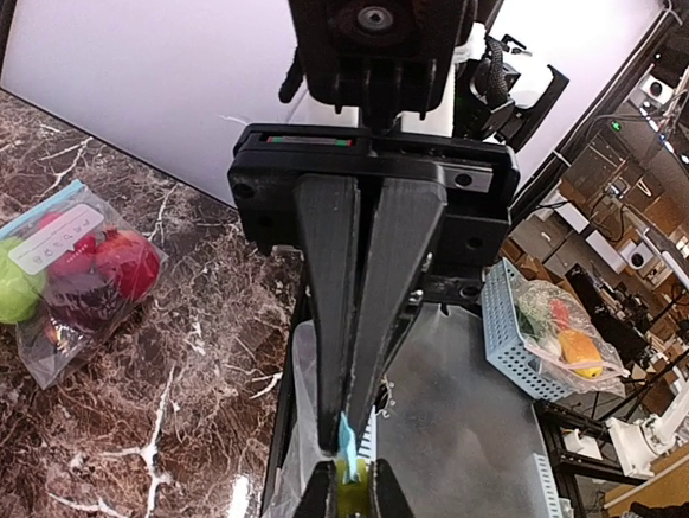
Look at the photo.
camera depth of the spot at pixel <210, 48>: 21.7 inches
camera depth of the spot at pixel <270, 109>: 24.0 inches
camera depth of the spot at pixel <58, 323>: 10.7 inches
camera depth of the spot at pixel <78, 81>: 22.5 inches
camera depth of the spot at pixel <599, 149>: 23.4 inches
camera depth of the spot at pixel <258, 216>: 5.8 inches
